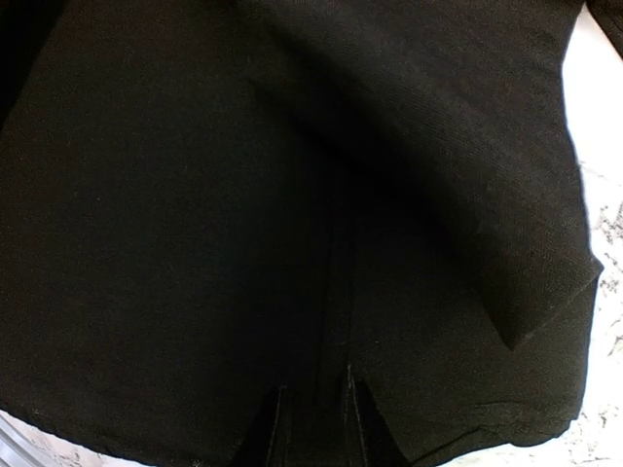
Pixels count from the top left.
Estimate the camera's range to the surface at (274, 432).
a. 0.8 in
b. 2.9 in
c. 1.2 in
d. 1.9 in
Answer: b. 2.9 in
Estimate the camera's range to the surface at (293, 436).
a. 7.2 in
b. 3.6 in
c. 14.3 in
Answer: b. 3.6 in
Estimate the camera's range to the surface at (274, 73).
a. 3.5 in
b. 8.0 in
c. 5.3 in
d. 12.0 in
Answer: a. 3.5 in
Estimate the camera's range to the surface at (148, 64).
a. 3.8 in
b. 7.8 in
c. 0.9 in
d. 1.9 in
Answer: a. 3.8 in
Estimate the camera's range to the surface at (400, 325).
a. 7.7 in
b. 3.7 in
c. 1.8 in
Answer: b. 3.7 in
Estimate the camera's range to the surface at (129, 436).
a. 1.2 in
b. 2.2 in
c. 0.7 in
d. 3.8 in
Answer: d. 3.8 in
